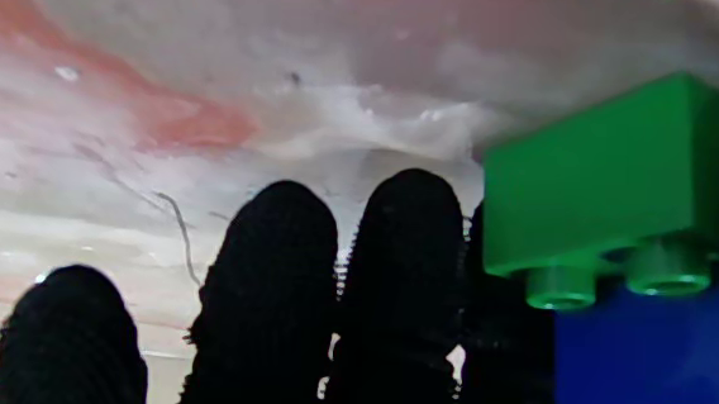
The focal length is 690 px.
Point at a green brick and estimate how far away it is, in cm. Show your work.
Location: (612, 186)
Edge pixels: (619, 96), (645, 292)
Size in pixels = sqrt((645 - 619)^2 + (292 - 96)^2) = 198 px
True size: about 2.4 cm
Distance = focal length * true size / size in pixels = 690 * 2.4 / 198 = 8.4 cm
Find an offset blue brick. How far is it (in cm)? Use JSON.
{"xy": [680, 364], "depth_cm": 9.3}
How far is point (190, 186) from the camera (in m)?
0.131
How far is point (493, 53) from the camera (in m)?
0.081
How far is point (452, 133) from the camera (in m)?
0.096
